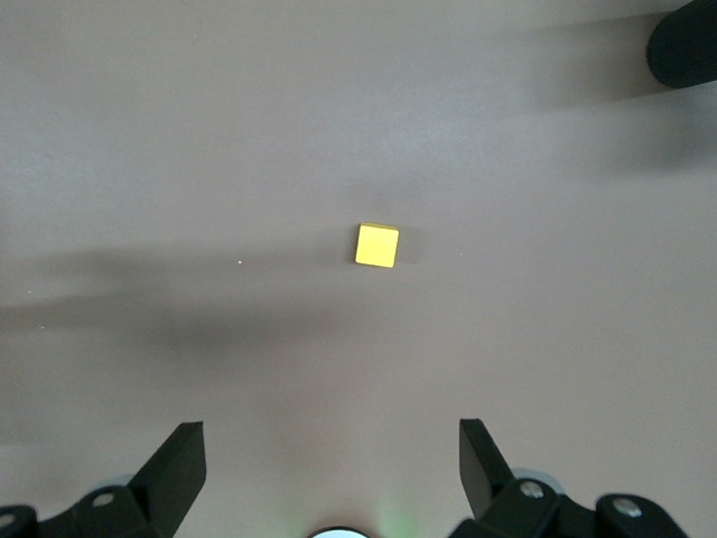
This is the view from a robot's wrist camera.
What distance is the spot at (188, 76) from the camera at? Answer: 0.566 meters
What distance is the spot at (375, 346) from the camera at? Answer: 0.640 meters
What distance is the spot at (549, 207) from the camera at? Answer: 0.597 meters
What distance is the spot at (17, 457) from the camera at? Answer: 0.682 meters
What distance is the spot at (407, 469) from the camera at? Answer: 0.682 meters
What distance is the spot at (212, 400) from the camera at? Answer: 0.660 meters
